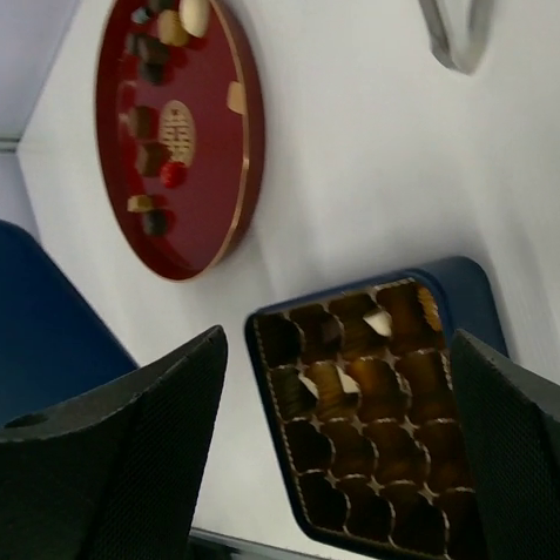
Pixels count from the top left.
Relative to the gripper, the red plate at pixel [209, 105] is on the left.
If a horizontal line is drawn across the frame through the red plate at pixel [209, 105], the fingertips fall below it.
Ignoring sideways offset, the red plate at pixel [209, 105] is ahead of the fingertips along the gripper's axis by 31.9 centimeters.
